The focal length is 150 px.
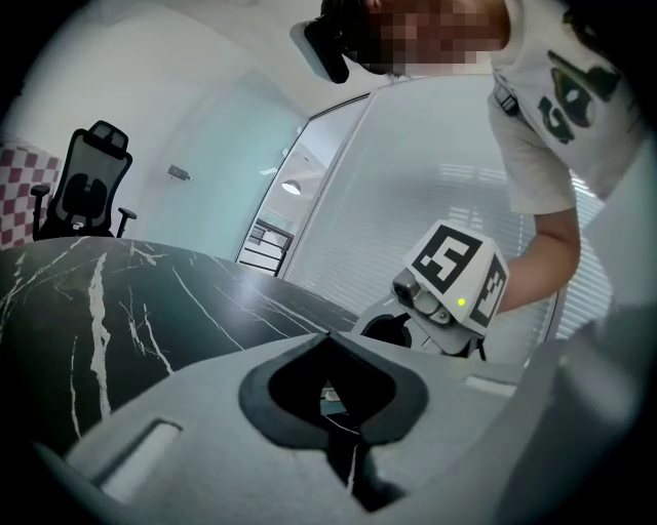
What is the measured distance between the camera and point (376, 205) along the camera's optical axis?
0.661m

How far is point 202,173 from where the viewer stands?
3.432 ft

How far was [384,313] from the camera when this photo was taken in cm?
17.4

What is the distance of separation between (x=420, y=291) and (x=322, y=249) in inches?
26.14

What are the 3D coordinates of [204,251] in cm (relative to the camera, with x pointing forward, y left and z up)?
(127.0, 120.3, 8.6)

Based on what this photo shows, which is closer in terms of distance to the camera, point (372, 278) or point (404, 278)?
point (404, 278)

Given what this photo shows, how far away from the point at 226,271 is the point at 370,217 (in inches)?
23.22

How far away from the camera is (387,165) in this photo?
0.676 m

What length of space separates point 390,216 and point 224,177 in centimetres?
149.4

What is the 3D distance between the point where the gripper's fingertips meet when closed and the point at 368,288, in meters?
0.512

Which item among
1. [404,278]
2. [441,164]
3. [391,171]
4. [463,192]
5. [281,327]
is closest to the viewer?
[404,278]

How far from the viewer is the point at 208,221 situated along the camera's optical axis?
1224mm

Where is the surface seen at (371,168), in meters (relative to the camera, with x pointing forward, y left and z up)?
(0.729, -0.222, 0.484)

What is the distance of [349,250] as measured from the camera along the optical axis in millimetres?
689

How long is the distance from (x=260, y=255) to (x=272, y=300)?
2016 millimetres

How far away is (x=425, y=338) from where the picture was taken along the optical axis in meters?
0.115

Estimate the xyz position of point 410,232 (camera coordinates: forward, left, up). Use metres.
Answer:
(0.547, -0.310, 0.109)

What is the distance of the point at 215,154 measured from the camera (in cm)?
105.5

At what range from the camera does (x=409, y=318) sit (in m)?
0.149

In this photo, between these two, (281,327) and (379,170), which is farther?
(379,170)

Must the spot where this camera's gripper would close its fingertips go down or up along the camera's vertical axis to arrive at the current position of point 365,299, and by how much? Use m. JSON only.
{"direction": "down", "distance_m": 0.102}

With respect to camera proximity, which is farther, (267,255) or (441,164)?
(267,255)

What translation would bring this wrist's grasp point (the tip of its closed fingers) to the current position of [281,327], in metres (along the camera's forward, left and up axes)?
(0.144, 0.090, -0.065)

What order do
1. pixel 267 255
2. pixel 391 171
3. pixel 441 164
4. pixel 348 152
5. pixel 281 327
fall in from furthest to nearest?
1. pixel 267 255
2. pixel 348 152
3. pixel 391 171
4. pixel 441 164
5. pixel 281 327

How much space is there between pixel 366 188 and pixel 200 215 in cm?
143.2

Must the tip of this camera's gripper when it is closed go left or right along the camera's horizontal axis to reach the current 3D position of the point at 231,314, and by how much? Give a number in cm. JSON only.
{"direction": "left", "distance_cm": 16.5}

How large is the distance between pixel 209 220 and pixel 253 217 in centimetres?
44.0
